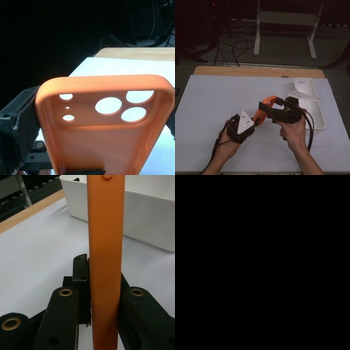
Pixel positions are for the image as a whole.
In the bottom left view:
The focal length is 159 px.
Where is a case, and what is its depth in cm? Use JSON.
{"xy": [105, 230], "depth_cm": 6.5}
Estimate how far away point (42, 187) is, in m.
2.26
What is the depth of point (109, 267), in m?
0.07
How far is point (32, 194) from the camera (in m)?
2.13
